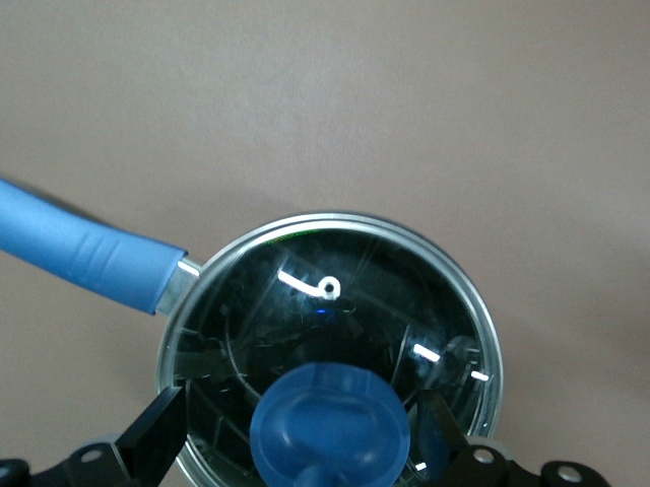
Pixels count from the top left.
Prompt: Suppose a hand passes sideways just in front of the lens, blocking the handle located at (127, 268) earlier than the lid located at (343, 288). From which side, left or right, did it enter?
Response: left

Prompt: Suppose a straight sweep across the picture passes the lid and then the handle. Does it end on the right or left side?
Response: left

